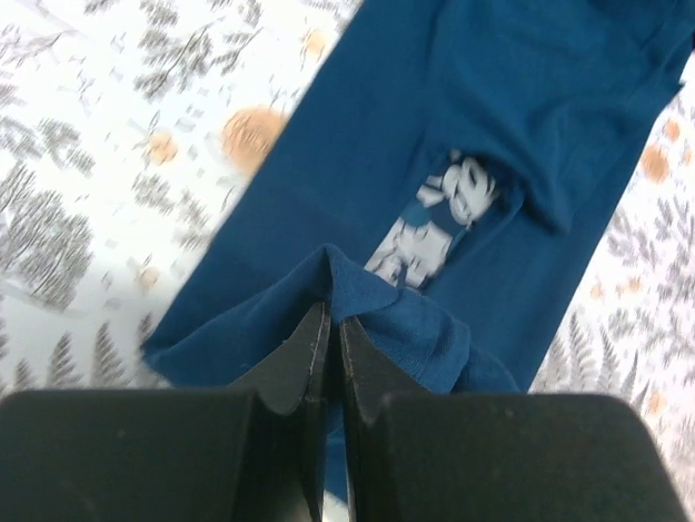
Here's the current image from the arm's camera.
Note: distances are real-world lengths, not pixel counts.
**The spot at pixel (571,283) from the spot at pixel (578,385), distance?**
My estimate is 77 mm.

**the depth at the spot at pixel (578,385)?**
About 320 mm from the camera.

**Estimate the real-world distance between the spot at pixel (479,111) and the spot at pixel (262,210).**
The distance is about 152 mm.

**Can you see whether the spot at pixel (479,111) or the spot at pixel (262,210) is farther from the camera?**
My answer is the spot at pixel (479,111).

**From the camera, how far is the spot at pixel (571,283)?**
I'd say 308 mm.

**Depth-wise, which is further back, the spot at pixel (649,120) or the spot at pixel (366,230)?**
I think the spot at pixel (649,120).

